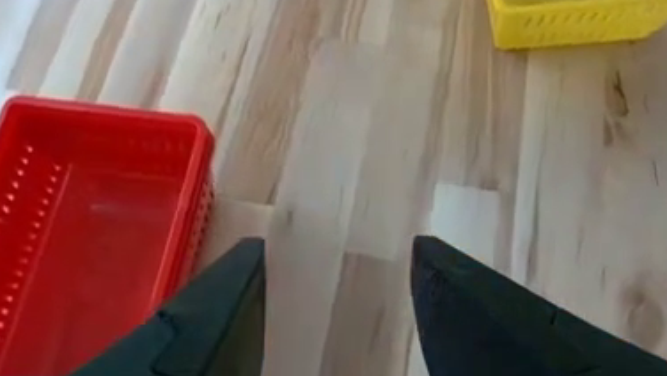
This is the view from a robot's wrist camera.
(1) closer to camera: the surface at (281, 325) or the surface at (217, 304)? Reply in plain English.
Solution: The surface at (217, 304) is closer.
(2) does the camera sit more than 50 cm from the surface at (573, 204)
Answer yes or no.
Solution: No.
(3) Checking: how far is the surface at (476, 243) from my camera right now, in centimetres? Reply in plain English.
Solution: The surface at (476, 243) sits about 32.0 cm away.
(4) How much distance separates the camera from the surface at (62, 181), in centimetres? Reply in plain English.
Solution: 32.9 cm from the camera.
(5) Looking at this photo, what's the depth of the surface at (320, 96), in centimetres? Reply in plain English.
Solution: Close to 36.0 cm.
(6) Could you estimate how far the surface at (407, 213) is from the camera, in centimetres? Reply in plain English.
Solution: 32.9 cm or so.
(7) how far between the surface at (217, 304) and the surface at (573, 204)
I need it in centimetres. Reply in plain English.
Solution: The distance is about 28.8 cm.
